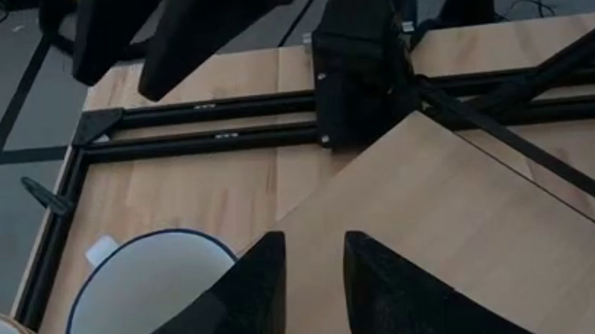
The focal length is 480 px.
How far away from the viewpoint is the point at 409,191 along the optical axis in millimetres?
356

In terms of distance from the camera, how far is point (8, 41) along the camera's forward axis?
232.7cm

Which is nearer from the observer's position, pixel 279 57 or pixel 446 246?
pixel 446 246

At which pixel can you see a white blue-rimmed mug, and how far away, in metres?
[151, 295], 0.216 metres

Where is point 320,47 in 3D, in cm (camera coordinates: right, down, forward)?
(2.2, -12.0, 47.9)

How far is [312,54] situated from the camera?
668mm

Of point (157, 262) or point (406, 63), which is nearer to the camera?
point (157, 262)

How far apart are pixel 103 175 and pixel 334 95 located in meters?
0.306

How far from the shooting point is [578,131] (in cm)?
55.1

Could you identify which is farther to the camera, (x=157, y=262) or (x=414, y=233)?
(x=414, y=233)

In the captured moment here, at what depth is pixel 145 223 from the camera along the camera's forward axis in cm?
53.9

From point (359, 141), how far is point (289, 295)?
0.878ft

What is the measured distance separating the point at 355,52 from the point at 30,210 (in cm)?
157.7

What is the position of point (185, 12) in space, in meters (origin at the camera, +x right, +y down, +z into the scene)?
(-0.043, -0.059, 0.181)

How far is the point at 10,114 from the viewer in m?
1.983

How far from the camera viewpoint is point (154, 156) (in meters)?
0.597

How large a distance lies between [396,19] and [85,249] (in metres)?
0.414

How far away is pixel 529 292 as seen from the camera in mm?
300
